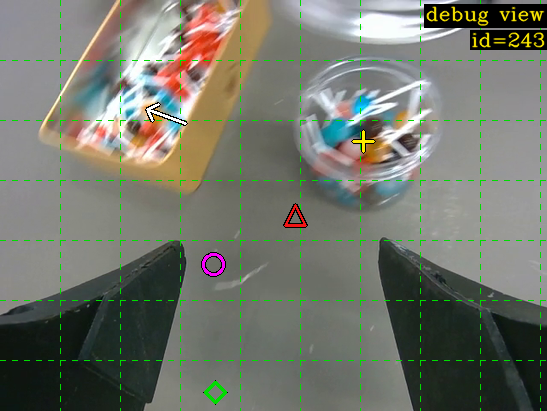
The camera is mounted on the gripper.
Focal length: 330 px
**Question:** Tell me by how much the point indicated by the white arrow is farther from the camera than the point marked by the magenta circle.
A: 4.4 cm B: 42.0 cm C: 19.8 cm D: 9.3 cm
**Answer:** A

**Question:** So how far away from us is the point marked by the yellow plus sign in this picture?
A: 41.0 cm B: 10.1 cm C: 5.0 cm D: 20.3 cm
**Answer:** D

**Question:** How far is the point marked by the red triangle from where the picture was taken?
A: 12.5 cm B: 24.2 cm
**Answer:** B

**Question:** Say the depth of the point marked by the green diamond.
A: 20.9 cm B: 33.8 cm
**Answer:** A

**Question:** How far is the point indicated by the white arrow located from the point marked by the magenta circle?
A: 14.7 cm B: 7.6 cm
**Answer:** A

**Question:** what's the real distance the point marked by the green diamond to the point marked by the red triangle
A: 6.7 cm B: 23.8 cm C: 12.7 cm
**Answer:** C

